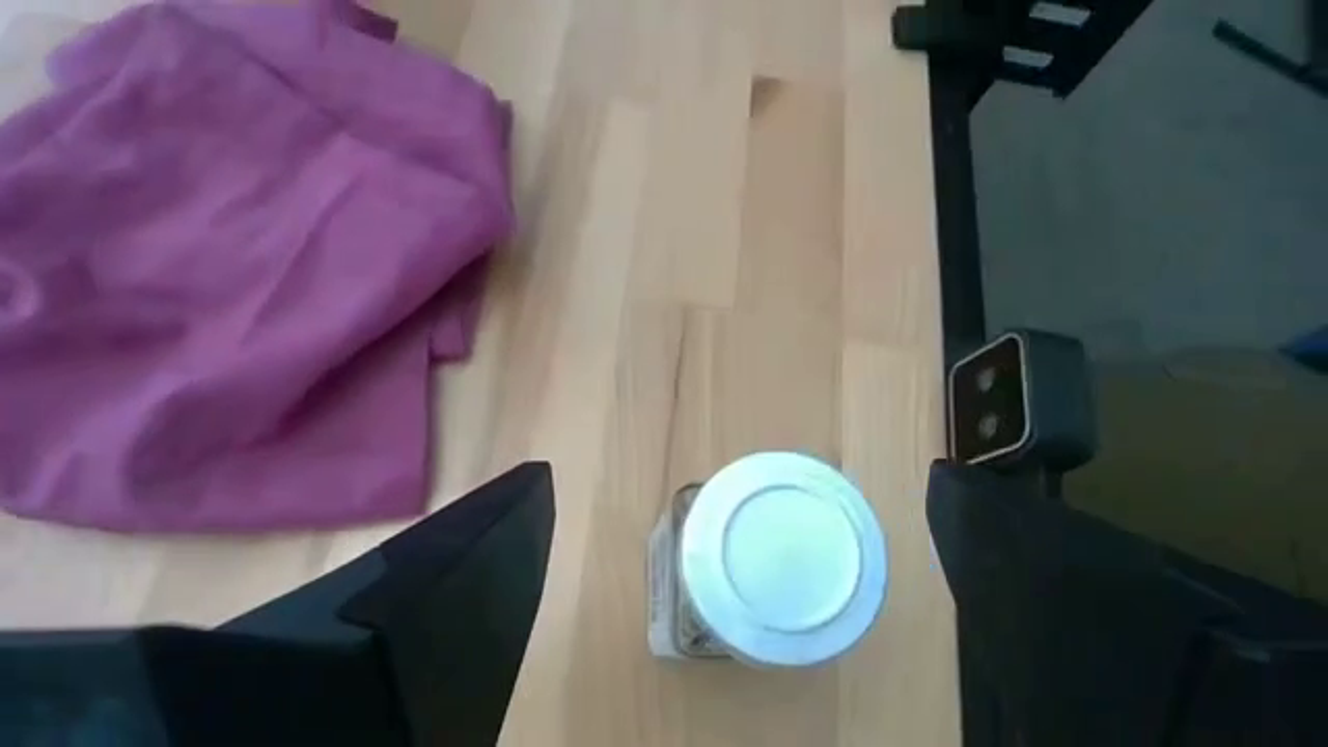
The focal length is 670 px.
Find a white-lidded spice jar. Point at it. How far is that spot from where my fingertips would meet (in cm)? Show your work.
Where the fingertips would meet: at (732, 497), depth ≈ 11.0 cm
White-lidded spice jar: at (768, 569), depth ≈ 14.1 cm
Forward = object depth - fingertip depth = 14.1 - 11.0 = 3.1 cm
Right of the fingertips ≈ 1.1 cm
Down from the fingertips ≈ 2.1 cm
Straight-line distance = √(forward² + right² + down²) = √(3.1² + 1.1² + 2.1²) = 3.9 cm
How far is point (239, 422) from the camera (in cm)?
21.7
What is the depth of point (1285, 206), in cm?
116.9
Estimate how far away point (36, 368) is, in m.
0.217
